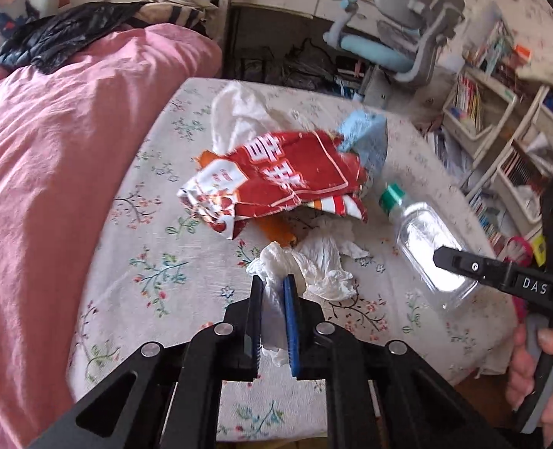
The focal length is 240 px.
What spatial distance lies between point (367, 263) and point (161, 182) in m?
0.209

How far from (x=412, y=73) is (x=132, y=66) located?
0.822 metres

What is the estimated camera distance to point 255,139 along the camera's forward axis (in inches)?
6.88

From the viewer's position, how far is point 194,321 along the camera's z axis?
5.62 inches

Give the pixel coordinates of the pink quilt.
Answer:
(40, 188)

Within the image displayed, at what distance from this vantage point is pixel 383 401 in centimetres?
5.2

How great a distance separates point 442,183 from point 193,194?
0.388m

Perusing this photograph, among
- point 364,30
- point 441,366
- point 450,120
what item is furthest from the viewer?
point 364,30

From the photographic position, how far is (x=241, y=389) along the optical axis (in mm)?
121

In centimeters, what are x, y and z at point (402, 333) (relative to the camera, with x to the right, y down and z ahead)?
(10.7, 9.2, 16.6)

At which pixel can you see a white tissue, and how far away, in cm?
(271, 259), 12.9 cm

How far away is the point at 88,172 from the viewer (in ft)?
0.558

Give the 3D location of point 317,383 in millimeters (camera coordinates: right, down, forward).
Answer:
(28, 107, 132)

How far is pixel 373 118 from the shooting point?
0.660 feet

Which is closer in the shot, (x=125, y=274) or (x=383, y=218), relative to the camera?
(x=125, y=274)

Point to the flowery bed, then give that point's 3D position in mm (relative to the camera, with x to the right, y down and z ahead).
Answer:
[147, 242], at (-102, 14, 168)

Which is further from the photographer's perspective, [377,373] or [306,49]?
[306,49]

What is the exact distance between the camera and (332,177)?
169mm

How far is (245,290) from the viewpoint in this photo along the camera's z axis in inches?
6.54

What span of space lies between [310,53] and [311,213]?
1.633 metres
